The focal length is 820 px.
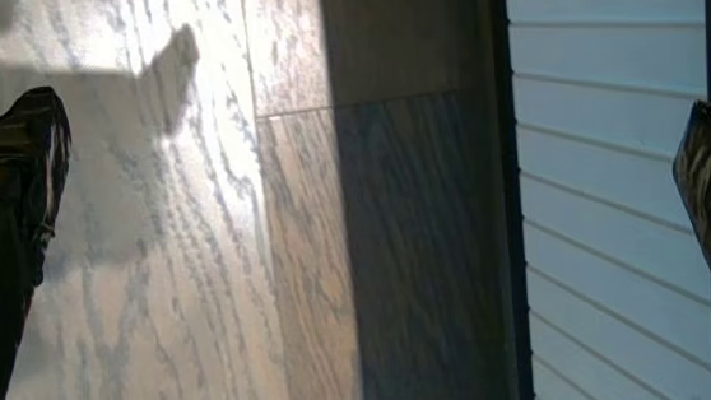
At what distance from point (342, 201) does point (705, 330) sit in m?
0.241

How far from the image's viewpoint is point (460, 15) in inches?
18.37

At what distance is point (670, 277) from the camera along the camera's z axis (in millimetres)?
279

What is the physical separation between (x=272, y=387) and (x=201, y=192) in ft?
0.408

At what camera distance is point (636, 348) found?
1.002 ft

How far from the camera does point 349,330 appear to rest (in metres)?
0.489

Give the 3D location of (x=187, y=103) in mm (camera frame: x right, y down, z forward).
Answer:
(-89, -51, 429)

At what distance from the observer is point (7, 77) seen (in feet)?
1.302

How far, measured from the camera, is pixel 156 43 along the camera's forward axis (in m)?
0.418

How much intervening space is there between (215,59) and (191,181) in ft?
0.218

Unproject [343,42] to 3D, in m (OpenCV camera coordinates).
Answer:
(-0.008, -0.087, 0.450)

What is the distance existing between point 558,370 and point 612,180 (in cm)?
10.3

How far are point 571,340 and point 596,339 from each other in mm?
22

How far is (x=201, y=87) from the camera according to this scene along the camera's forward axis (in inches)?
16.94

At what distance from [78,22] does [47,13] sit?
15mm

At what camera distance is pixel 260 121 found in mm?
444

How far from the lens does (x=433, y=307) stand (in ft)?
1.656

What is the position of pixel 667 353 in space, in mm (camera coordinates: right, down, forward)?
(104, 51, 287)
